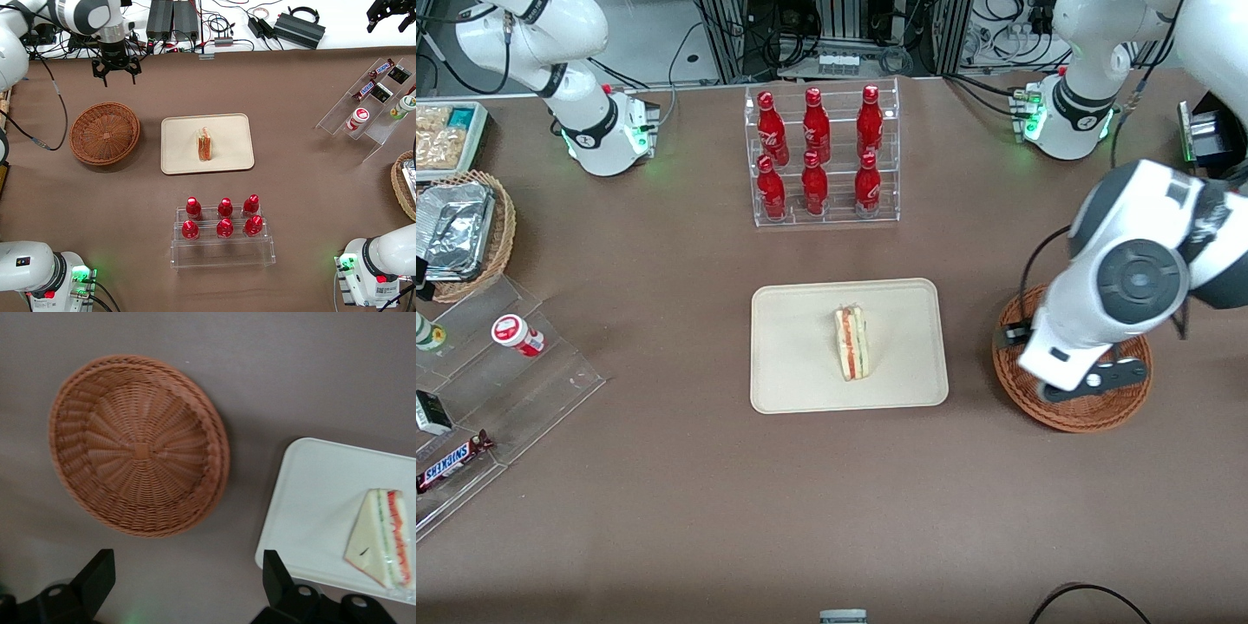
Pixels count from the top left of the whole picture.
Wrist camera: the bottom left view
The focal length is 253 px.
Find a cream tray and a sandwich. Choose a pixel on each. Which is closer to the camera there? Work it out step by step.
Cream tray: pixel (312, 501), depth ~ 43.1 cm
Sandwich: pixel (383, 536), depth ~ 37.7 cm
Compare the depths: 37.7 < 43.1
Answer: sandwich
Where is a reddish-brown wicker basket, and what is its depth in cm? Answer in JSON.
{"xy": [139, 445], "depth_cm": 43.2}
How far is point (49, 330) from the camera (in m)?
0.401
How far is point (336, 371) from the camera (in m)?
0.362
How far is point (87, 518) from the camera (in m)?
0.516
